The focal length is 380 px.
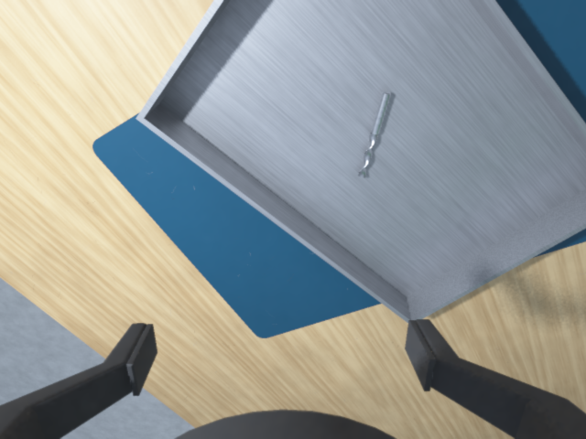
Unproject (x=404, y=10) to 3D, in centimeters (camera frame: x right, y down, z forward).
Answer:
(6.9, -13.0, 23.4)

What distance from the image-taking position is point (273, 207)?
0.984ft

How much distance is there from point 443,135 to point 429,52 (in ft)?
0.200

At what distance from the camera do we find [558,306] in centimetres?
37.6

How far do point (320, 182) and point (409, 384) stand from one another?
307 millimetres

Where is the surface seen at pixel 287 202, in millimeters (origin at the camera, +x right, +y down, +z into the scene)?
(-5, -14, 319)

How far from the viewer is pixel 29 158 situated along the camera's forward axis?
311mm

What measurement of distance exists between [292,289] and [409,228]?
0.432 feet

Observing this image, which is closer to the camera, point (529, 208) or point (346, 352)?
point (529, 208)

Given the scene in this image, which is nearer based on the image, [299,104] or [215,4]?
[215,4]

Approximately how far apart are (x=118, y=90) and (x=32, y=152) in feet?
0.336

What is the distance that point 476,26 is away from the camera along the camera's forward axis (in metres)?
0.237

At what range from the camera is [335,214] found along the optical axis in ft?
1.061

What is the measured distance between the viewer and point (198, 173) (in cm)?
31.1

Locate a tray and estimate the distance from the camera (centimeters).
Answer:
(439,151), 28.6 centimeters

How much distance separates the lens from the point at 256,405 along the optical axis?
0.514 meters

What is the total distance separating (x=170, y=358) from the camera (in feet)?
1.517

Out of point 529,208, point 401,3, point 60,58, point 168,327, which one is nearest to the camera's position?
point 401,3
